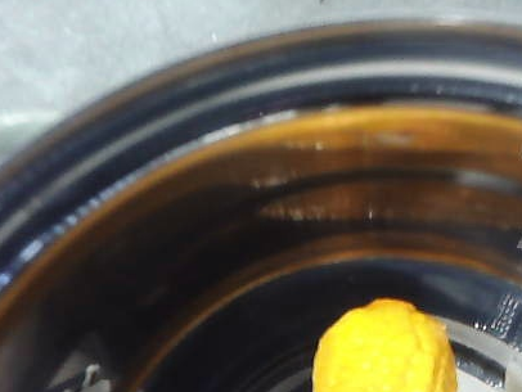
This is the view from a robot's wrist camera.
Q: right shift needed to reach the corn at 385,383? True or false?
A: True
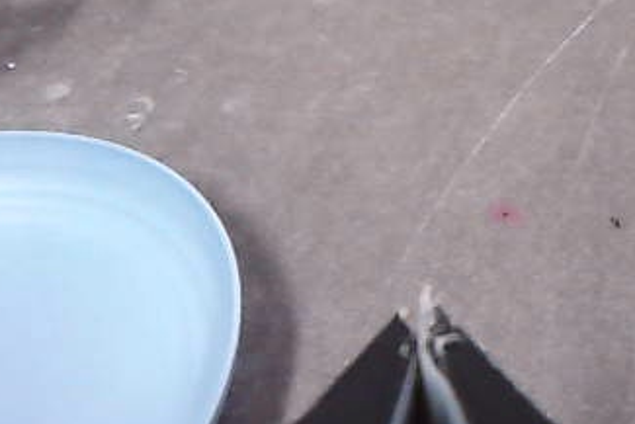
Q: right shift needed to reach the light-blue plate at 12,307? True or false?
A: False
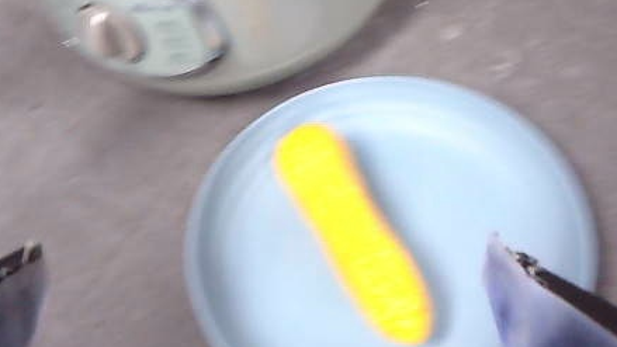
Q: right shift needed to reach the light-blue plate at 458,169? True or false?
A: True
